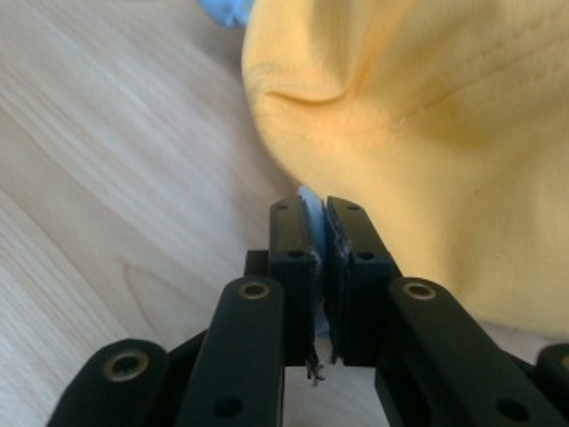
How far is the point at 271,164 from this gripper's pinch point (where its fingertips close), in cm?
6.6

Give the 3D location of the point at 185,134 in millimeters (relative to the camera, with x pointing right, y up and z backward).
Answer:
(-43, 34, -166)

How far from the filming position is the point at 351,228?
9.1cm

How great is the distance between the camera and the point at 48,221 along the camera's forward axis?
13.5cm

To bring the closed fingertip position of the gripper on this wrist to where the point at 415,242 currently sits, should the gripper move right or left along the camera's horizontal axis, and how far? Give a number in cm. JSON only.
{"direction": "right", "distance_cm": 4.8}

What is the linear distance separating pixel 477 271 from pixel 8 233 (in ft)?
0.56

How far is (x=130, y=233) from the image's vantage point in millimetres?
140

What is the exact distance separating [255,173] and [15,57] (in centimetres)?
11.5

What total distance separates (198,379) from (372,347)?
43mm

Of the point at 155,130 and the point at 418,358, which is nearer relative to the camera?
the point at 418,358

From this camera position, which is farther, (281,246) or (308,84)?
(308,84)

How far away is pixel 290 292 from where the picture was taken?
81mm

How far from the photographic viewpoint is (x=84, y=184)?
144 mm

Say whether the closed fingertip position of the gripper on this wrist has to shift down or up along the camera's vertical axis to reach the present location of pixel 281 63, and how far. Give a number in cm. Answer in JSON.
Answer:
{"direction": "up", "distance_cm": 7.1}

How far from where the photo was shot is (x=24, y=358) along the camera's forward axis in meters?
0.11

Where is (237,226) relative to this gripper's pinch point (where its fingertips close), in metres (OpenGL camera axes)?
(-0.025, 0.003, -0.039)

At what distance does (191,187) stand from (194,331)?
5.7 centimetres

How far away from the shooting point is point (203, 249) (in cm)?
14.4

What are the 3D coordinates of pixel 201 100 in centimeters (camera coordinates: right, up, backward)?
(-3.8, 5.2, -17.7)

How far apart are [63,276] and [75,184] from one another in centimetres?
3.6

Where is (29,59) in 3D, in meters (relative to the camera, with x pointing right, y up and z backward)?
(-0.111, 0.067, -0.164)

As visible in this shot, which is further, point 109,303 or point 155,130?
point 155,130

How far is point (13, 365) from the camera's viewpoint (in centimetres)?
11.3

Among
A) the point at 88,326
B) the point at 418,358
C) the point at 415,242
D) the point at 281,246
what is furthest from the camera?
the point at 415,242

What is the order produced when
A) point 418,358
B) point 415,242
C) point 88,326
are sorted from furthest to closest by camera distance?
point 415,242 > point 88,326 > point 418,358

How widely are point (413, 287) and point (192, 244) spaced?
3.57 inches

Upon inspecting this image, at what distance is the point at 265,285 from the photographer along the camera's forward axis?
0.07 meters
